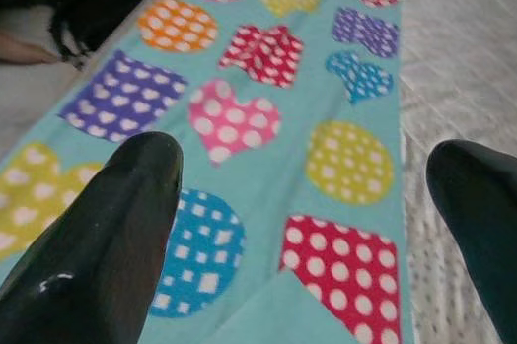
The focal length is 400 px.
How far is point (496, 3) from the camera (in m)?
0.76
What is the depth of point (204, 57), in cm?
41.6
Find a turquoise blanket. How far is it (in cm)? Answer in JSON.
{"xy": [261, 59], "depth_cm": 43.3}
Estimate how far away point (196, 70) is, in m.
0.40
